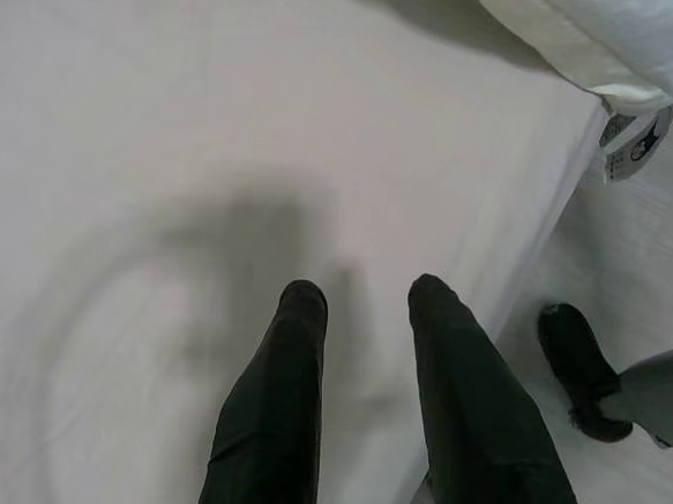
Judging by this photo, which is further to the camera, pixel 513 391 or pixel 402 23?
pixel 402 23

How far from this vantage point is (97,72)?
0.694 ft

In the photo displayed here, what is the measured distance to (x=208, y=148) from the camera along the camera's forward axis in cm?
21.0

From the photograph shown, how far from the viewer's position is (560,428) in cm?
61.3

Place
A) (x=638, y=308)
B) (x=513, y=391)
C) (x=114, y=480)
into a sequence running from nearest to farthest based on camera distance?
1. (x=513, y=391)
2. (x=114, y=480)
3. (x=638, y=308)

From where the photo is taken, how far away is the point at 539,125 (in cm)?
22.2

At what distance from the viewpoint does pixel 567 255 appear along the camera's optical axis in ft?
2.13

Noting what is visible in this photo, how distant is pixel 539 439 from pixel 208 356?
0.541 feet

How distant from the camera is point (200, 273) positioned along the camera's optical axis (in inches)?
8.08

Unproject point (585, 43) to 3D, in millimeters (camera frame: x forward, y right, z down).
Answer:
(214, 114, -96)

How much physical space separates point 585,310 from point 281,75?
0.58 meters

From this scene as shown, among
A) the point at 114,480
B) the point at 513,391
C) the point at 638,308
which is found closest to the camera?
the point at 513,391

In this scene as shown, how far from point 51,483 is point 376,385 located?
0.14m

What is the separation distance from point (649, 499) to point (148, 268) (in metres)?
0.69

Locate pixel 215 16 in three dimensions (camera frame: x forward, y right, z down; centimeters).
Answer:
(21.6, -5.7, -11.0)

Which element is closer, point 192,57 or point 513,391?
point 513,391

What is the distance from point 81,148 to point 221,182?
6.5 cm

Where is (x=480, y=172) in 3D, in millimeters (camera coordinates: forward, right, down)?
(218, 67, -37)

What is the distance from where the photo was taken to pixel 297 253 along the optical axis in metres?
0.21

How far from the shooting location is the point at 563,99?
0.732 feet

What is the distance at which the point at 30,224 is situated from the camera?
0.20 m
